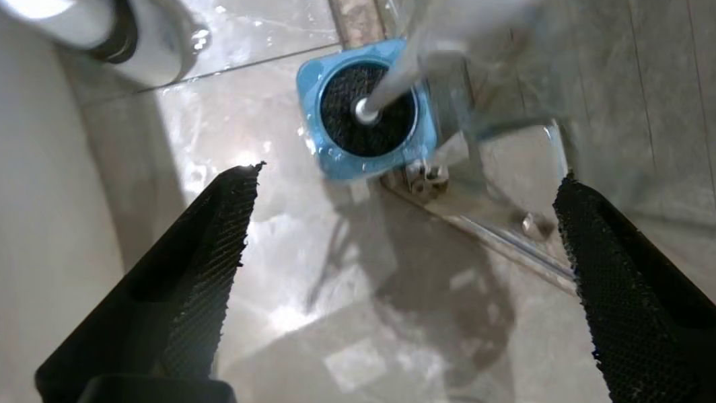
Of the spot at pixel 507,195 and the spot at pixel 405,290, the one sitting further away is the spot at pixel 405,290.
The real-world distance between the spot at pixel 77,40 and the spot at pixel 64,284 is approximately 20.9 centimeters.
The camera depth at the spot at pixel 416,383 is 56.7 centimeters.
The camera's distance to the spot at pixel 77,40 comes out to 30.4 centimeters.
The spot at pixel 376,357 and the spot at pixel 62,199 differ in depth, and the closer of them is the spot at pixel 62,199.
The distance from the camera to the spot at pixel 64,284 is 38.0 centimeters.
